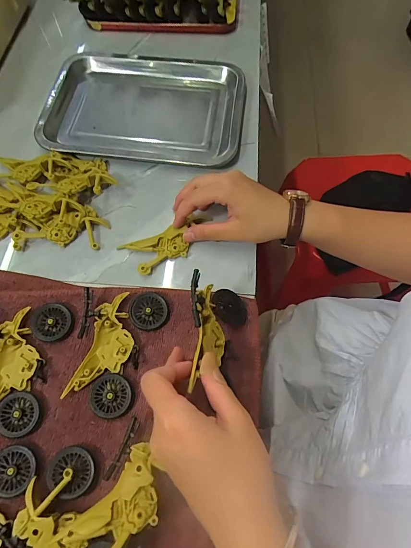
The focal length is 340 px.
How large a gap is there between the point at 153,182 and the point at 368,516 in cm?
37.1

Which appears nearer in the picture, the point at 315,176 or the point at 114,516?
the point at 114,516

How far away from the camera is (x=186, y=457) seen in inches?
8.06

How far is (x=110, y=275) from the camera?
1.193 feet

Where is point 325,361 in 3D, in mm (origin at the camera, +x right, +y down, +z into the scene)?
(146, 106, 409)

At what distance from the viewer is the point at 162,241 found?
37.1 centimetres

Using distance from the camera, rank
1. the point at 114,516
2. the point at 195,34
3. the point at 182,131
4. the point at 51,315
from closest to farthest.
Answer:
1. the point at 114,516
2. the point at 51,315
3. the point at 182,131
4. the point at 195,34

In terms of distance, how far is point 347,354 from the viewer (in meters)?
0.39

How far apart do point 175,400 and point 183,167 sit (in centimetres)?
28.7

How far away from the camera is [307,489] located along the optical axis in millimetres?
298

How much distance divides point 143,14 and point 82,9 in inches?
3.55

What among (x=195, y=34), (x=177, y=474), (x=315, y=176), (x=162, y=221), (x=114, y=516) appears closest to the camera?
(x=177, y=474)

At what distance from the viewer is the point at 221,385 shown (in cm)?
24.3

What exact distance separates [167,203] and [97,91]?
0.682 feet

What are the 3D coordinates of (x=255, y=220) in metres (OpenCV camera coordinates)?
(0.049, -0.053, 0.330)

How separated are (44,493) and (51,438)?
40mm

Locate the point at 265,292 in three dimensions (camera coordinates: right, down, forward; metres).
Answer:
(0.160, 0.051, 0.906)

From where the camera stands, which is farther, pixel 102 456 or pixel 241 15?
pixel 241 15

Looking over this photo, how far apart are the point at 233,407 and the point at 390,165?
2.622 ft

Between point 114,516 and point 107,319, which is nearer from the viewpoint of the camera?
point 114,516

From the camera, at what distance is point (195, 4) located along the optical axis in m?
0.49

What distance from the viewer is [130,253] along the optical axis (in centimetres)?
36.9

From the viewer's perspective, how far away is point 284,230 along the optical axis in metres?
0.33
